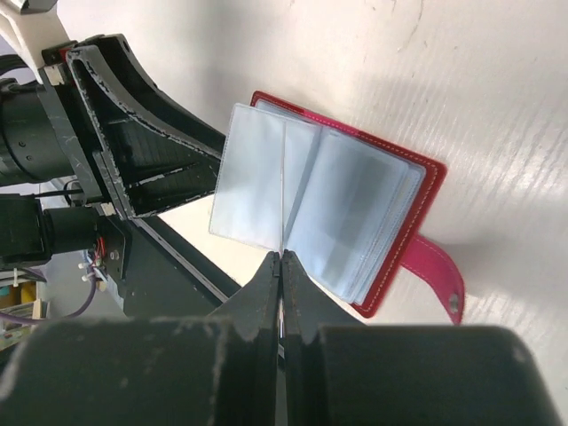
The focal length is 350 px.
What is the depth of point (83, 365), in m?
0.031
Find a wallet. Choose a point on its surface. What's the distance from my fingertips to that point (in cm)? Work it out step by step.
Where the fingertips would meet: at (281, 258), depth ≈ 14.9 cm
Wallet: at (312, 186), depth ≈ 23.0 cm
Forward = object depth − fingertip depth = 23.0 − 14.9 = 8.1 cm
Right of the fingertips ≈ 2.0 cm
Down from the fingertips ≈ -3.8 cm
Straight-line distance = √(forward² + right² + down²) = √(8.1² + 2.0² + (-3.8)²) = 9.2 cm
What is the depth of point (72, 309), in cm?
63.2
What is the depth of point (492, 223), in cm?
16.9
